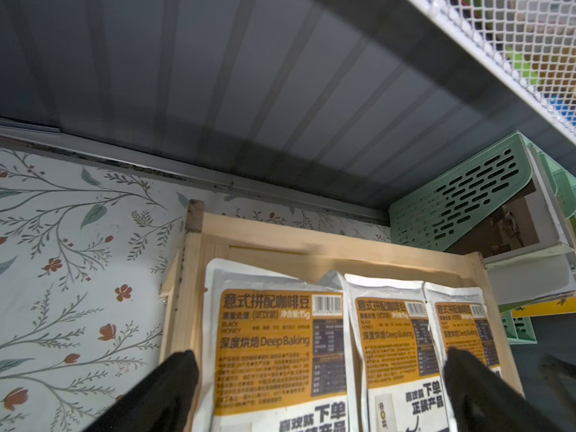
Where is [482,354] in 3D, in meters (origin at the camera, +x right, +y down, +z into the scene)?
(0.180, 0.120, 0.226)

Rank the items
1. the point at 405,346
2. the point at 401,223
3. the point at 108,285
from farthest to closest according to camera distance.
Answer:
the point at 401,223 > the point at 108,285 > the point at 405,346

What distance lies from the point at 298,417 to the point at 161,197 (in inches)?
12.71

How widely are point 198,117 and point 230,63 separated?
0.10 meters

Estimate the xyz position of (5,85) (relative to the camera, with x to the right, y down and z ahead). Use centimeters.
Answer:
(-30.2, -13.2, 32.1)

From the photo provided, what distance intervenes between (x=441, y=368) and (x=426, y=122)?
29.6cm

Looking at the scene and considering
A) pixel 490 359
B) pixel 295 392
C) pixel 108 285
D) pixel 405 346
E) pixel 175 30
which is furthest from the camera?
pixel 108 285

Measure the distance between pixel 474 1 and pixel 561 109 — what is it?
0.12 m

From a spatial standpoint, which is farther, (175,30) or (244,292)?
(175,30)

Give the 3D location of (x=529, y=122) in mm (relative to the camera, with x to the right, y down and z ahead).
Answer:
(357, -129, 352)

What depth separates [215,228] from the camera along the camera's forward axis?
0.548 ft

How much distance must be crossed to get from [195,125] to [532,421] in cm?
39.6

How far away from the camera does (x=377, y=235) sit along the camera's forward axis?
54.1cm

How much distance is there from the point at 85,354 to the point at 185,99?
27.9 centimetres

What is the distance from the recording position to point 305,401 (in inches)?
5.68

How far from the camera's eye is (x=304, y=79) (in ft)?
1.00

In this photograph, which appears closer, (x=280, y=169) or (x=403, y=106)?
(x=403, y=106)

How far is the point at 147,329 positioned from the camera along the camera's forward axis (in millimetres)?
324

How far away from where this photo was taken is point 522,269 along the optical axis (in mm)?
350

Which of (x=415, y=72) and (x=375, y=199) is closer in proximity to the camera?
(x=415, y=72)

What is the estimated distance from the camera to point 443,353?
208 mm

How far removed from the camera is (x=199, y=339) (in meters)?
0.14

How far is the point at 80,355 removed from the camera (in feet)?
0.96
